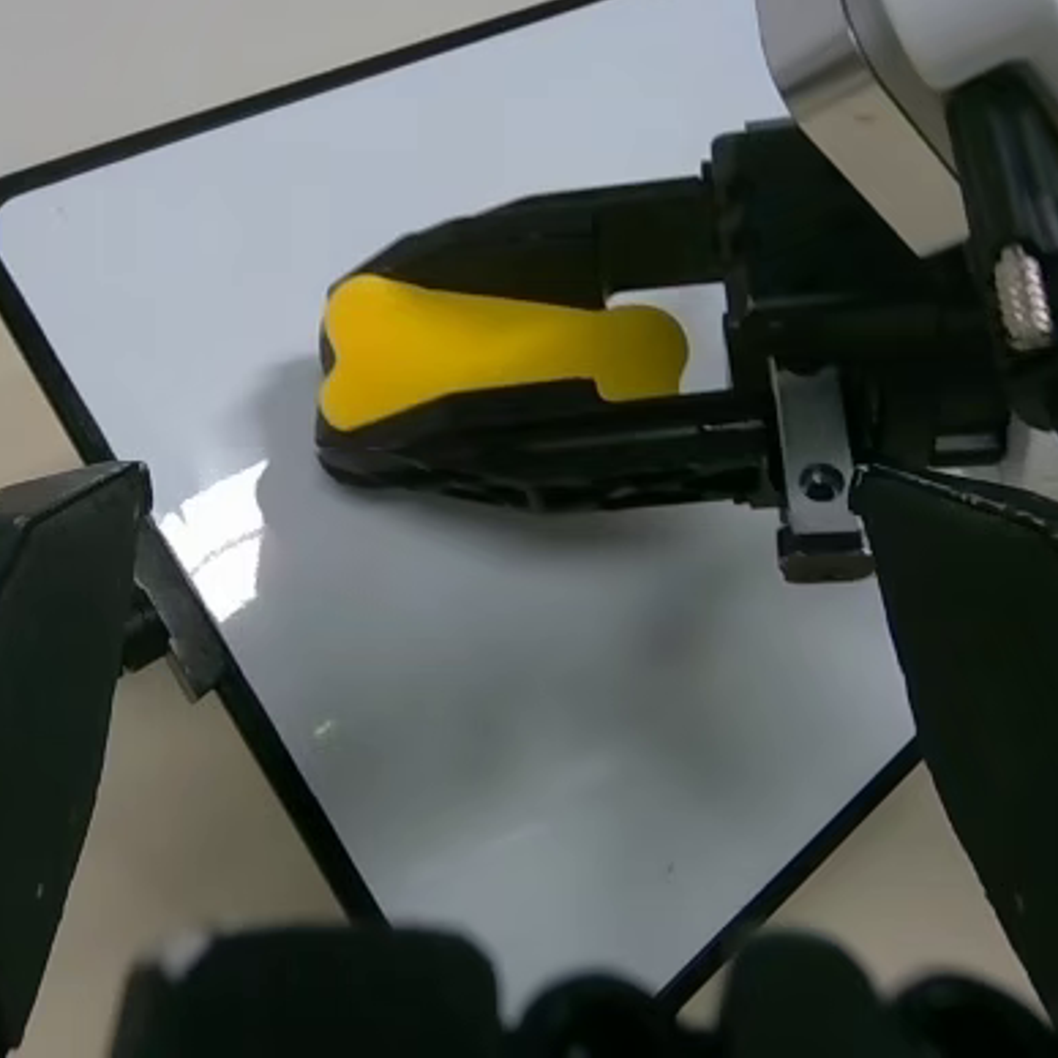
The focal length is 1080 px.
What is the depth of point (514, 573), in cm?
20.1
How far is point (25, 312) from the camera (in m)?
0.189
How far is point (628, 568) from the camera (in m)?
0.209
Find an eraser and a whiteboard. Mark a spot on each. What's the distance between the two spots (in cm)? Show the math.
Eraser: at (484, 353), depth ≈ 18.9 cm
Whiteboard: at (557, 707), depth ≈ 19.4 cm
Difference in the image plane ≈ 6.5 cm
Depth difference = 19.4 - 18.9 = 0.5 cm
Straight-line distance = sqrt(difference in the image plane^2 + depth difference^2) = sqrt(6.5^2 + 0.5^2) = 6.5 cm
